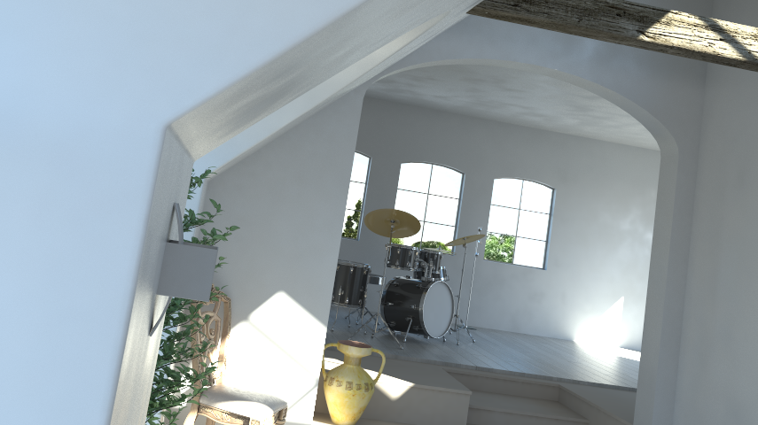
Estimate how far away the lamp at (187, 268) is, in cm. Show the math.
Edge pixels: (177, 203), (153, 335)
Real size: about 34.0 cm
Size in pixels = sqrt((177 - 153)^2 + (335 - 203)^2) = 134 px
Focal length: about 790 px
Depth = focal length * real size / size in pixels = 790 * 34.0 / 134 = 200.4 cm
